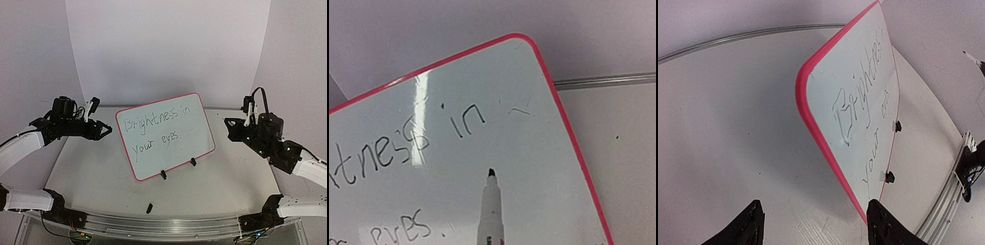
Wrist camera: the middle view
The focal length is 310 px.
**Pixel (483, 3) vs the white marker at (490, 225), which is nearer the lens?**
white marker at (490, 225)

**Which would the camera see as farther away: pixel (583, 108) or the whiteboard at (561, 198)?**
pixel (583, 108)

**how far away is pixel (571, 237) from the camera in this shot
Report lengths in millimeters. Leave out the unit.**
315

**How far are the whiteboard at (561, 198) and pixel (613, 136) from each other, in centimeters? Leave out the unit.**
21.1

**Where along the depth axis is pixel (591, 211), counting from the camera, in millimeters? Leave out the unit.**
317

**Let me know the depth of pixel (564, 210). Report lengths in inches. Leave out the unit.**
12.6

